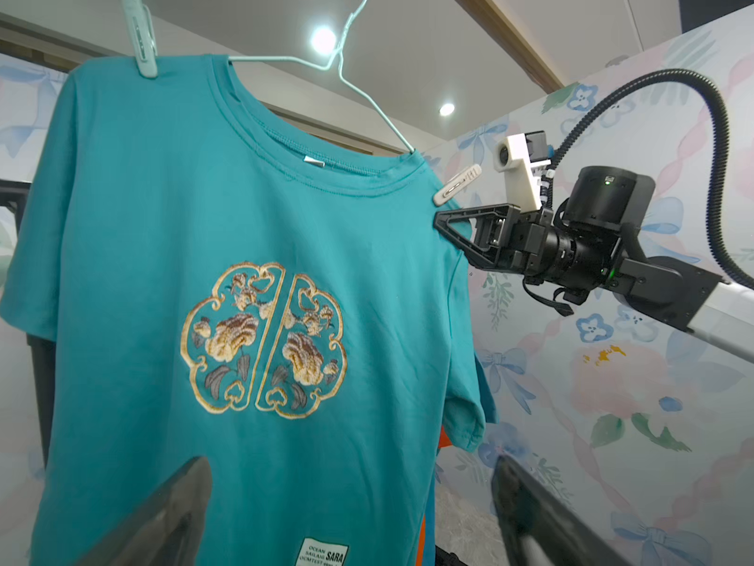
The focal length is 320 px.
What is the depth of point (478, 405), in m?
0.355
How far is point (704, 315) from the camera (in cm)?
30.3
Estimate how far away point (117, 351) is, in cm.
24.3
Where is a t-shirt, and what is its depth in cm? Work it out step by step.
Location: (243, 287)
Edge pixels: (0, 310), (469, 310)
Apparent span = 469 - 0 = 469 px
Physical span: about 41.2 cm
Distance = focal length * physical span / apparent span = 320 * 41.2 / 469 = 28.1 cm
